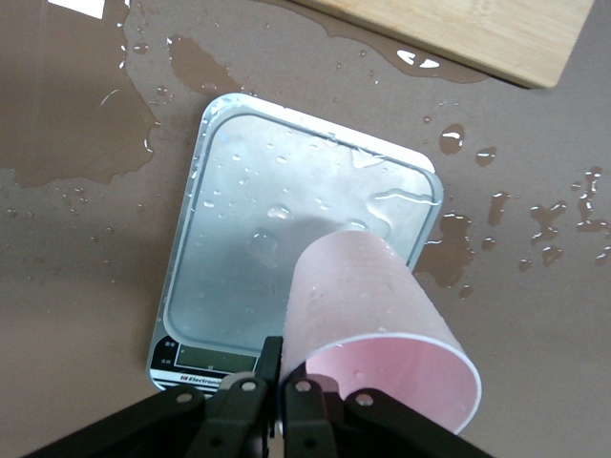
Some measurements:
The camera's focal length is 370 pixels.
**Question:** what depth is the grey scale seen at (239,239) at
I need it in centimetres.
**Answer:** Approximately 20.7 centimetres.

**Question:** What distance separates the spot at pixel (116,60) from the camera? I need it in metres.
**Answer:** It's about 0.201 metres away.

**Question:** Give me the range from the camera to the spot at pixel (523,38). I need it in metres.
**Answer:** It's 0.222 metres away.

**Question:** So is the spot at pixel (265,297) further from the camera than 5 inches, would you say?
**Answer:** yes

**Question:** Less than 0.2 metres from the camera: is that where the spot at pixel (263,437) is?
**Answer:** yes

